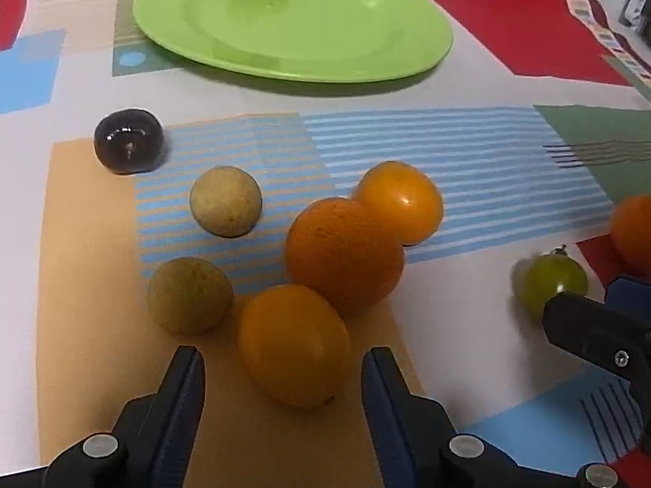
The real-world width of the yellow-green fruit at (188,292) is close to 1 inch.
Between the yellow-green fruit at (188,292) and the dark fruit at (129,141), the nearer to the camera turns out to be the yellow-green fruit.
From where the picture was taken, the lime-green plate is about 12 inches away.
